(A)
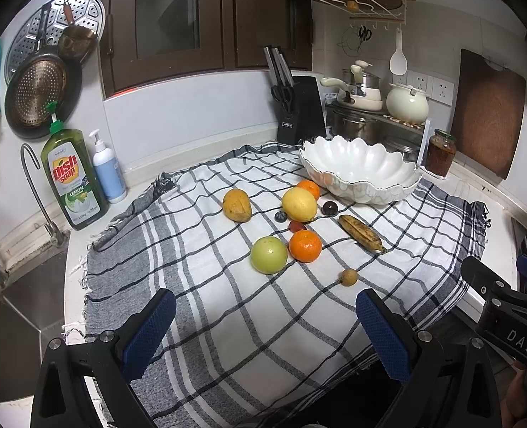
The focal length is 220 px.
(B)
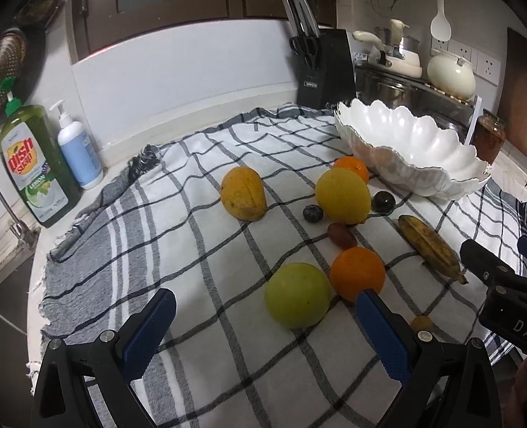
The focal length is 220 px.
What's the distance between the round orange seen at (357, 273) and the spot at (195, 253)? 15.1 cm
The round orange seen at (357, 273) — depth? 14.7 cm
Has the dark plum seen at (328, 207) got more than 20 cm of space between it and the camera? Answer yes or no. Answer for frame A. yes
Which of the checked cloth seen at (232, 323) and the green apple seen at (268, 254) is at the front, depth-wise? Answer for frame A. the checked cloth
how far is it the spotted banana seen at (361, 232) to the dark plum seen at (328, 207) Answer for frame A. 8.2 cm
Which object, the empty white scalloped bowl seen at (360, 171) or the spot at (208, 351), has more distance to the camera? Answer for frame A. the empty white scalloped bowl seen at (360, 171)
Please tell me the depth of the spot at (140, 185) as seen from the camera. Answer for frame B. 30.1 cm
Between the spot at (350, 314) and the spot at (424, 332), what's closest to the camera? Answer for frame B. the spot at (424, 332)
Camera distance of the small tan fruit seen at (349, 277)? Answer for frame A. 25.5 cm
